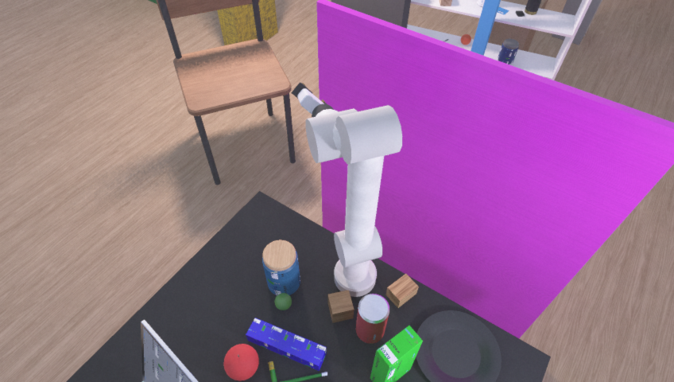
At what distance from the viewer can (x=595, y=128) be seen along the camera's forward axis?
3.018 feet

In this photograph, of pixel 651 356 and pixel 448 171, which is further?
pixel 651 356

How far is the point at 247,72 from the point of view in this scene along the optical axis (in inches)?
75.99

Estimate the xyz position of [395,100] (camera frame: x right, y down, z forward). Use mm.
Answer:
(157, -242, 1186)

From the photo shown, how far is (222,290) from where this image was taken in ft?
3.539

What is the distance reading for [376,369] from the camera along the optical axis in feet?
2.892

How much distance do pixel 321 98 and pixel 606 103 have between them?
757mm

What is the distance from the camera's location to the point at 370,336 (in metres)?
0.963

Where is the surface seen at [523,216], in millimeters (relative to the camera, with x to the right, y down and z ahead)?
(504, 68, 1195)

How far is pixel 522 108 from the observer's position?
986 mm

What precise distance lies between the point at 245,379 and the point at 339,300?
10.17 inches

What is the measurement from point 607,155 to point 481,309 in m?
0.838

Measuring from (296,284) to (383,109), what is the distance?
1.732 ft

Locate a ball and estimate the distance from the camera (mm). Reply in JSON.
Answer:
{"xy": [283, 302], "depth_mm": 1022}

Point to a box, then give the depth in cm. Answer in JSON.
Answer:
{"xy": [396, 356], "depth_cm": 81.3}

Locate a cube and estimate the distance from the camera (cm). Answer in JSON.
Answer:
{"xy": [340, 306], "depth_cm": 100.3}

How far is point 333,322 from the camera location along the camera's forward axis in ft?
3.379

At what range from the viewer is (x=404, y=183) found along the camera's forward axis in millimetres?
1390

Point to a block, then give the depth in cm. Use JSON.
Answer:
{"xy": [401, 290], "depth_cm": 104.1}

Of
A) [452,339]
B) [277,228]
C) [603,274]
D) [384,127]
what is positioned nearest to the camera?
[384,127]

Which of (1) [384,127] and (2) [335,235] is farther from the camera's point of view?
(2) [335,235]
